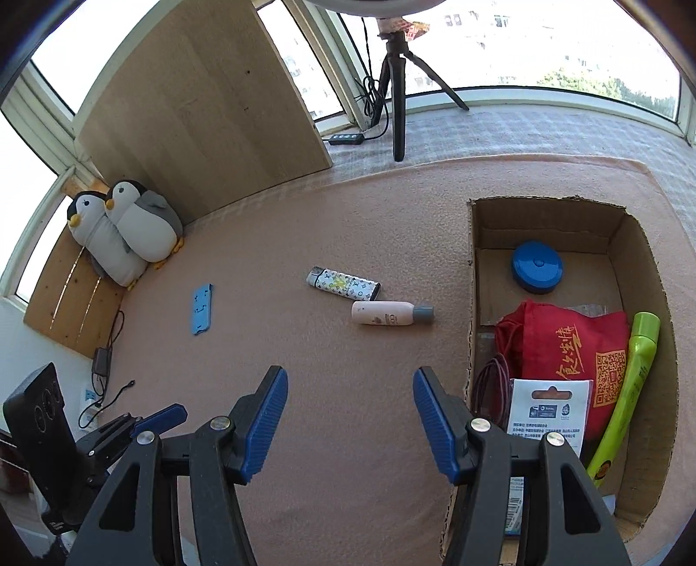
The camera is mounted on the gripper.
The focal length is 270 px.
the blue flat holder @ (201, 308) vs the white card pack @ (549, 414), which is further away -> The blue flat holder lies farther out.
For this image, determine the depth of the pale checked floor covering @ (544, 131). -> Roughly 27.7 centimeters from the viewpoint.
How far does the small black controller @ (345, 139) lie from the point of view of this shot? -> That's 41.2 centimeters.
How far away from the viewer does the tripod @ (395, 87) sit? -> Depth: 27.8 centimeters.
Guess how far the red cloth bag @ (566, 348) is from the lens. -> Maybe 13.1 centimeters.
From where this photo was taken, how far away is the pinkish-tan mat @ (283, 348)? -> Close to 27.7 centimeters.
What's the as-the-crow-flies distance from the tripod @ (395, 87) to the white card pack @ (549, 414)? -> 40.1 centimeters or so.
